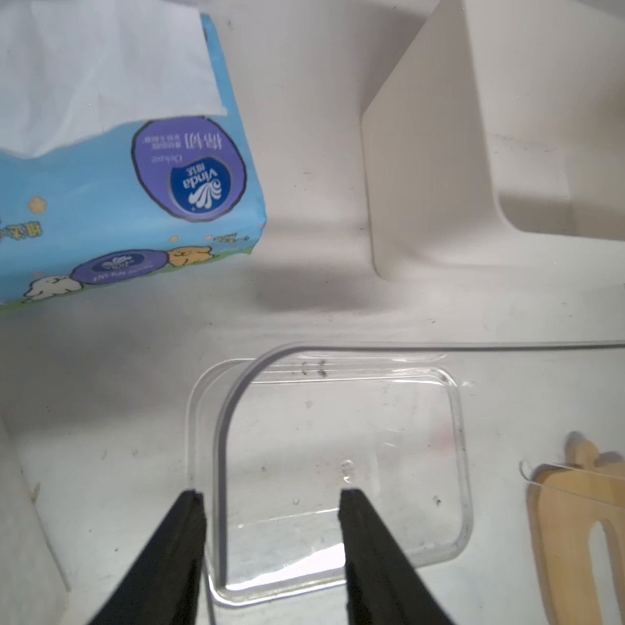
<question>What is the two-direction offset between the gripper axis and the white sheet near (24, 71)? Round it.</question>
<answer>left 9 cm; up 10 cm</answer>
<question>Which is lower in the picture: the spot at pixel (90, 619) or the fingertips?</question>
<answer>the spot at pixel (90, 619)</answer>
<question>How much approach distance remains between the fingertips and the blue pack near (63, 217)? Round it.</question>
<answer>about 6 cm</answer>
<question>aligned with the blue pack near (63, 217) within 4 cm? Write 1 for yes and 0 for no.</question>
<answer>0</answer>
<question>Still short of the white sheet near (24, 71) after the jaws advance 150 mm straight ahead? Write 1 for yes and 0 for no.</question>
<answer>0</answer>
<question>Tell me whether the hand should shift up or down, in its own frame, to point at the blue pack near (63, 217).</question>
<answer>up</answer>
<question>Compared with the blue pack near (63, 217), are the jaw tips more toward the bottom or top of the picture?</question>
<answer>bottom</answer>
